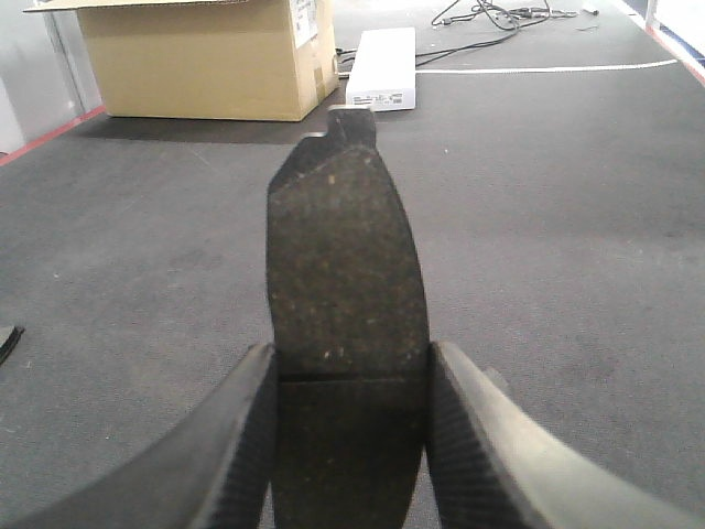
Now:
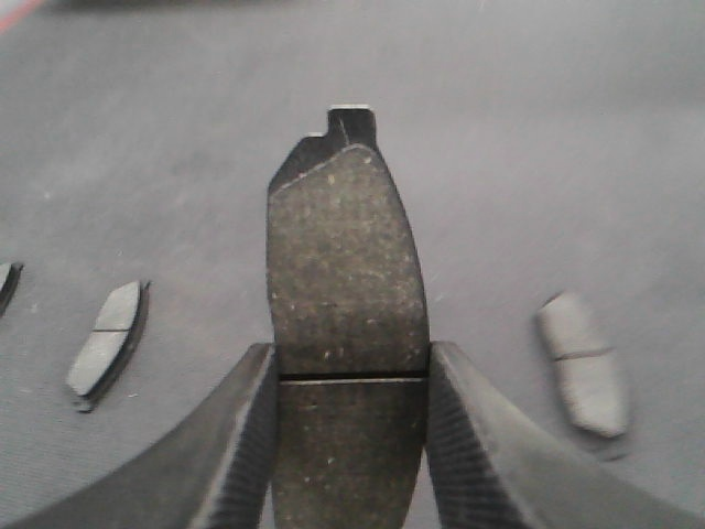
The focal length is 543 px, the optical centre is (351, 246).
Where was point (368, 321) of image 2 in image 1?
moved
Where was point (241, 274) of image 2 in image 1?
[219, 344]
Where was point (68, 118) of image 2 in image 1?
[84, 218]
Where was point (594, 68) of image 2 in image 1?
[530, 206]
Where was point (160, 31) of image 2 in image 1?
[175, 158]
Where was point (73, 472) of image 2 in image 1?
[42, 500]
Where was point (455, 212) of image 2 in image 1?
hidden
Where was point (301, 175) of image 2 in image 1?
moved
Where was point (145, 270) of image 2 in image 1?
[135, 338]
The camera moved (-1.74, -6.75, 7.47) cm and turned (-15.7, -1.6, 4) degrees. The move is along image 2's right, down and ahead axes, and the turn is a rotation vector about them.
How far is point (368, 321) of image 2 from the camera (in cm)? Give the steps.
Match in image 1: it moved, so can't triangulate
Depth by eye ≈ 12.5 cm
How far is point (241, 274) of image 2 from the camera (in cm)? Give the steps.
Match in image 1: (219, 344)
Lens distortion: small
Without the rotation = (219, 344) rotated by (15.7, 1.6, -4) degrees = (239, 202)
Shift in y = 202 − 274 = -72 px
Pixels from centre = 202 − 246 = -44 px
Depth = (focal length × move down − pixels from centre × move ahead) / shift = (543 × (-6.75) − (-44) × 7.47) / (-72) = (-3665.25 − (-328.68)) / (-72) = -3336.57 / (-72) = 46.3 cm
